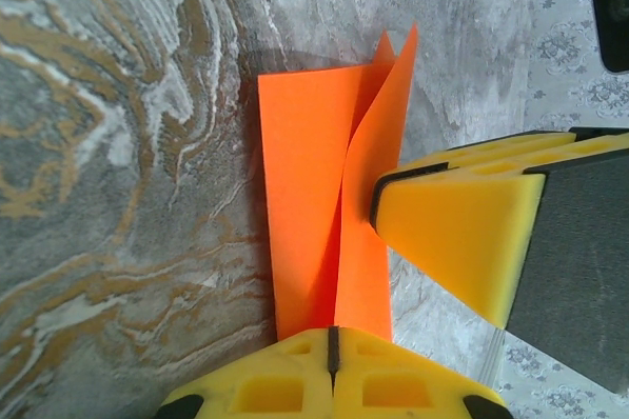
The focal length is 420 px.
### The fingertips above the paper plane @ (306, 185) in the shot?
Nope.

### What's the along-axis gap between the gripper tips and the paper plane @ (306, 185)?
13 millimetres.

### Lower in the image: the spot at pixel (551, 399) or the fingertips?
The spot at pixel (551, 399).

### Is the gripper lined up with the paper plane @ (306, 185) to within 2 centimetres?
Nope.

